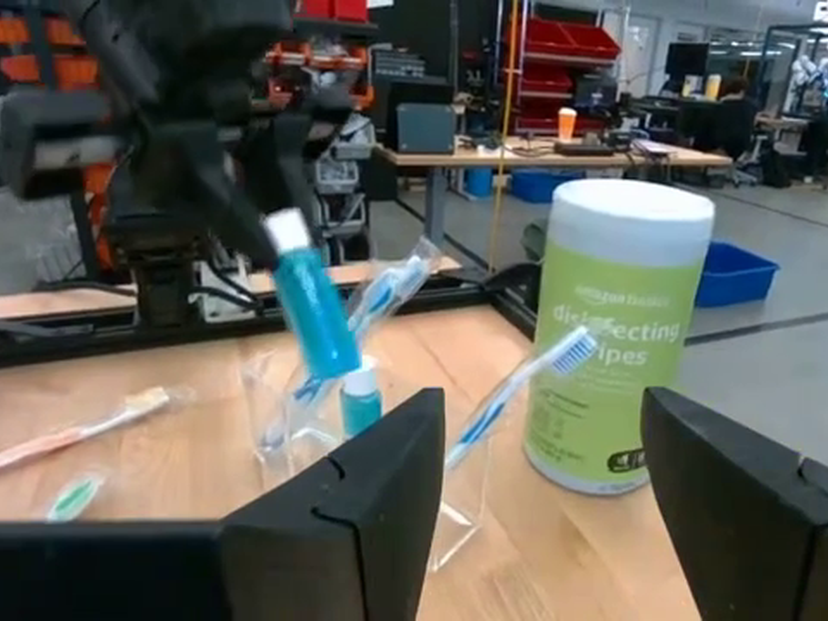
How far does the small blue tube located at column 307, row 295 sit to either side of the jaws? Roughly is fine. Left by 106 mm.
Approach-axis distance from fingertips to the green wipes canister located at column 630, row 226, please. Roughly is fine. 229 mm.
how far is the green wipes canister off the gripper centerline, left or right? Roughly is fine. Right by 71 mm.
how much further does the gripper need to advance to be level with the small blue tube located at column 307, row 295
Roughly is fine. 178 mm.
